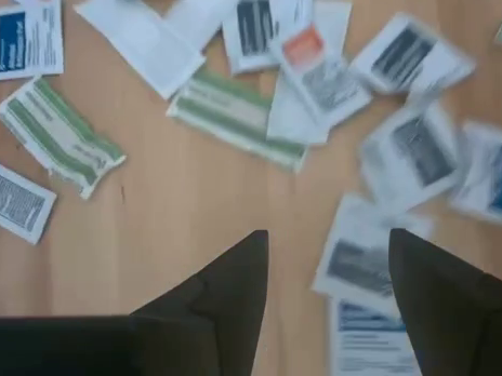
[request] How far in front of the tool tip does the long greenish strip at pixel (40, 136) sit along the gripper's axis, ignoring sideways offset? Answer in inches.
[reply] 4.3 inches.
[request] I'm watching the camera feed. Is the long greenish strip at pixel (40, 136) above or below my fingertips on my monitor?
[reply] Above.
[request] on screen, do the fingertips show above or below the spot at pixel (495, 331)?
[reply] Above.
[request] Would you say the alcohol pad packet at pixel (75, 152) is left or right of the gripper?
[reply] Left.
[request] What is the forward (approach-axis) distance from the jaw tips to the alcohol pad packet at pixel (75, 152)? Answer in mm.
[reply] 104 millimeters.
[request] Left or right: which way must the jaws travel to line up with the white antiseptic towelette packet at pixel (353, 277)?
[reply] Right.
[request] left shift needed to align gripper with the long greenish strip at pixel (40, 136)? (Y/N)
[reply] Y.
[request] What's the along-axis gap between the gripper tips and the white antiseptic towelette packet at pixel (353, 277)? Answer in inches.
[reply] 2.5 inches.
